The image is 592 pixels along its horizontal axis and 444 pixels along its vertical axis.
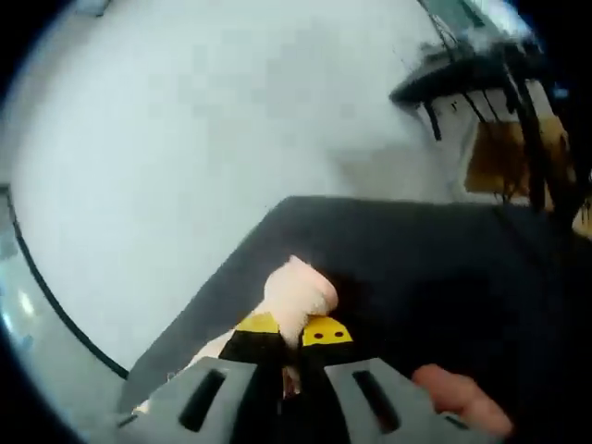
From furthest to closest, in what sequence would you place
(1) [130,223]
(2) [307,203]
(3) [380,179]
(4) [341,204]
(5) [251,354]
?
1. (3) [380,179]
2. (1) [130,223]
3. (2) [307,203]
4. (4) [341,204]
5. (5) [251,354]

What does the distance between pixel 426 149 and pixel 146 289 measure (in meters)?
1.408

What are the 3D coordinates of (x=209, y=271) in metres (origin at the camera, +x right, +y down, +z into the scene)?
(-0.284, 0.164, 0.587)

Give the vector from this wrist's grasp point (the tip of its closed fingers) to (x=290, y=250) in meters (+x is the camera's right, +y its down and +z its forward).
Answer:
(-0.018, -0.012, 0.165)

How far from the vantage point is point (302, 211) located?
0.392m

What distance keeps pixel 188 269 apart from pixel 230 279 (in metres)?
0.270

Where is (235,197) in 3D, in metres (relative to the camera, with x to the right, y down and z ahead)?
(-0.185, -0.074, 0.579)

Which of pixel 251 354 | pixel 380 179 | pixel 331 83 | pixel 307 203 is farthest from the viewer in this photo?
pixel 380 179

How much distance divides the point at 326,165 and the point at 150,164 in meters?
0.595

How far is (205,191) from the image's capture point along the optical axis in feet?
1.796

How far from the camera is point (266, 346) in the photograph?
73mm

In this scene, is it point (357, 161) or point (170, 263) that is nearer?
point (170, 263)

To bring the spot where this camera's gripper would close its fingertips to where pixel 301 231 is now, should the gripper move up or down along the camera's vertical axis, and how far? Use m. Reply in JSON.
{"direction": "up", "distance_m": 0.039}

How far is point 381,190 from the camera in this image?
0.749 meters

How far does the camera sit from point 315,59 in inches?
21.94

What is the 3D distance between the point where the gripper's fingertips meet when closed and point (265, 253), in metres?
0.247

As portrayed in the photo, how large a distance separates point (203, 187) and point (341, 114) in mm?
546

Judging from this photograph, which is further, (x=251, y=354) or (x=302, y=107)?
(x=302, y=107)

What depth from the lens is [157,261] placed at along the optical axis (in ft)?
1.727

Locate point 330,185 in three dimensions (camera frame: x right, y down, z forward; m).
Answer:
(0.123, -0.127, 0.673)

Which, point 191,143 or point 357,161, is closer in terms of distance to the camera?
point 191,143

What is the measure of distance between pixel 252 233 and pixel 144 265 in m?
0.406

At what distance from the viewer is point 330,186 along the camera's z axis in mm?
674

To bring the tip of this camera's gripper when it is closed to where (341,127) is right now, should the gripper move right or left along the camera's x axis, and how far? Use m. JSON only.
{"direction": "right", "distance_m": 0.158}

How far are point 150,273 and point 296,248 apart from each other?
1.880 feet

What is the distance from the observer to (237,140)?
0.548 m

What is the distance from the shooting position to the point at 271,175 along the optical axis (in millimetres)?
602
